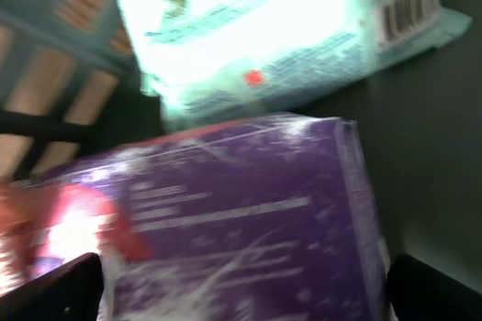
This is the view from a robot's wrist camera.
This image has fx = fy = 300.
Prompt: Are the gripper fingertips closer than 1.9 inches to the purple packet? Reply YES or NO.
Response: YES

